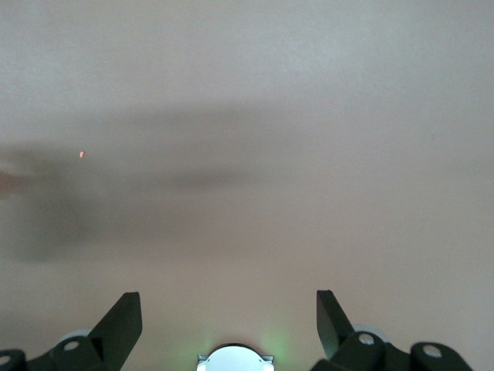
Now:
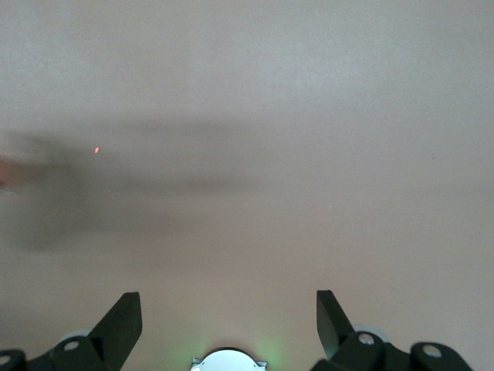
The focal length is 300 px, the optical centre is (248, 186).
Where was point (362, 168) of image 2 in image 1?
[357, 154]
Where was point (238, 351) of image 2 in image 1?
[244, 347]
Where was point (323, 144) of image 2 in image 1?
[313, 132]
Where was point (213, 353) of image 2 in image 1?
[218, 350]
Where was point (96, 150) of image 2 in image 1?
[81, 154]
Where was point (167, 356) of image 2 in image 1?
[173, 355]
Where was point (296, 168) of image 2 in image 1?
[287, 159]
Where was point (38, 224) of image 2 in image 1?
[33, 232]
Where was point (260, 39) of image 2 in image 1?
[238, 25]
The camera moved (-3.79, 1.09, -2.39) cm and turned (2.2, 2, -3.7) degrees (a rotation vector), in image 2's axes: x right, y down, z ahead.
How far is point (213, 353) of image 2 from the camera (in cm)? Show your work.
Match in image 1: (218, 350)
Lens distortion: small
Without the rotation = (218, 350) rotated by (-2.2, -2, 3.7) degrees = (195, 363)
Parallax in x = 195 - 213 = -18 px
Pixels from centre = 195 - 248 = -53 px
Depth = (focal length * move right - pixels from centre * move ahead) / parallax = (300 * (-3.79) - (-53) * (-2.39)) / (-18) = (-1137 - 126.67) / (-18) = -1263.67 / (-18) = 70.2 cm
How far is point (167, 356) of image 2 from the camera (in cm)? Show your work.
Match in image 1: (173, 355)
Lens distortion: small
Without the rotation = (173, 355) rotated by (-2.2, -2, 3.7) degrees = (148, 367)
Parallax in x = 148 - 167 = -19 px
Pixels from centre = 148 - 248 = -100 px
Depth = (focal length * move right - pixels from centre * move ahead) / parallax = (300 * (-3.79) - (-100) * (-2.39)) / (-19) = (-1137 - 239) / (-19) = -1376 / (-19) = 72.4 cm
